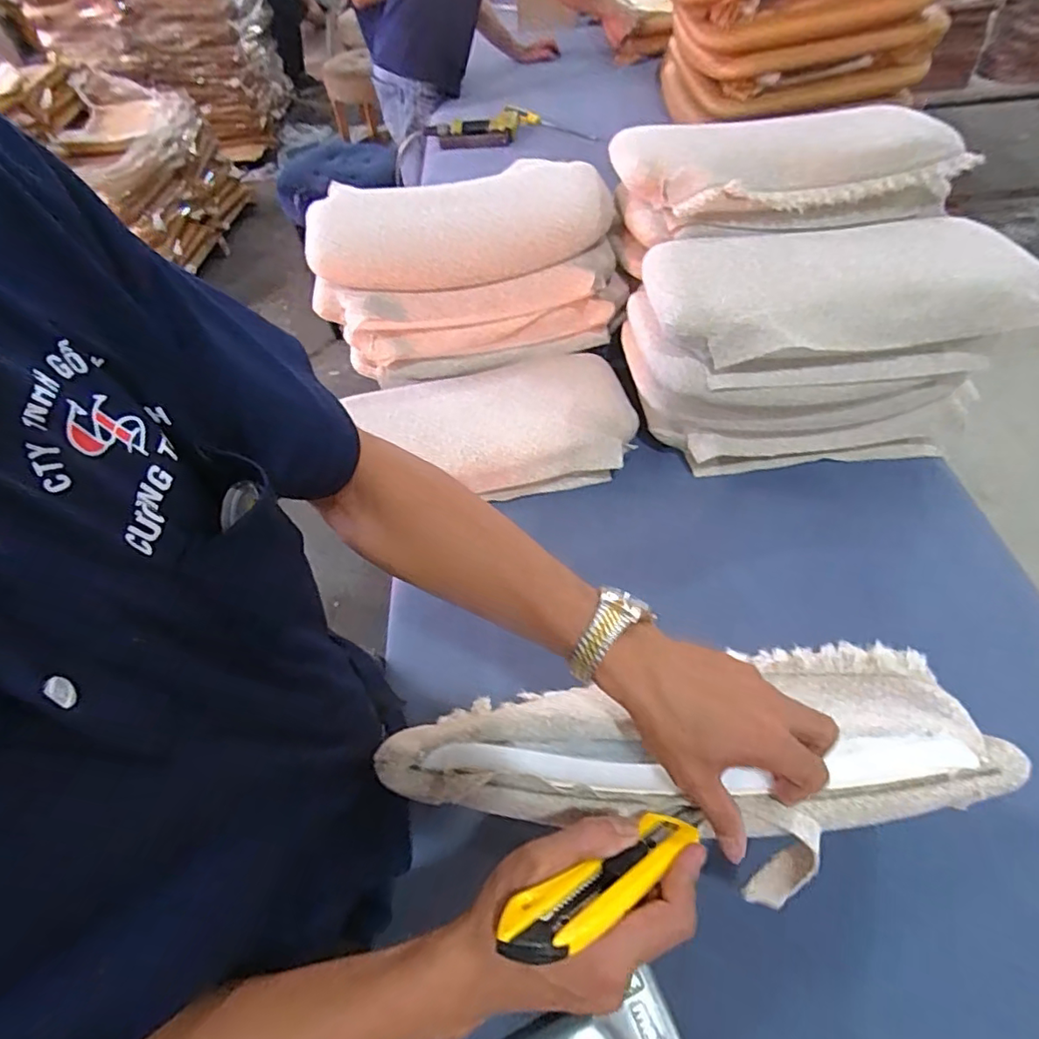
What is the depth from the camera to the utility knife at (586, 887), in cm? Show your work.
Edge pixels: (498, 953), (699, 829)
Real size across the view ≈ 12.6 cm
Size in pixels = √((699 - 498)² + (953 - 829)²) = 236 px
Focal length ≈ 560 px
Depth = focal length · real size / size in pixels = 560 · 12.6 / 236 = 29.9 cm
